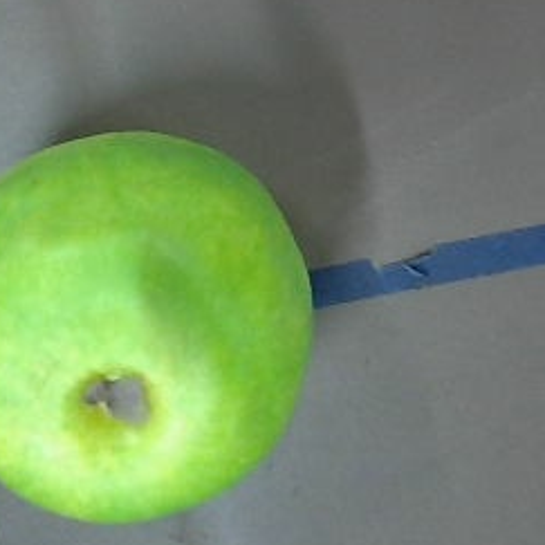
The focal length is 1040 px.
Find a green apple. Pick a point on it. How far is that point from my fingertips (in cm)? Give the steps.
Where the fingertips would meet: pixel (303, 523), depth ≈ 16.0 cm
Green apple: pixel (124, 292), depth ≈ 19.3 cm
Ahead = object depth - fingertip depth = 19.3 - 16.0 = 3.3 cm
Right of the fingertips ≈ -3.1 cm
Down from the fingertips ≈ -3.1 cm
Straight-line distance = sqrt(ahead^2 + right^2 + down^2) = sqrt(3.3^2 + (-3.1)^2 + (-3.1)^2) = 5.5 cm
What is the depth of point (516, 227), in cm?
24.9
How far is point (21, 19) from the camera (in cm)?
24.8
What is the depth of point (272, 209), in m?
0.220
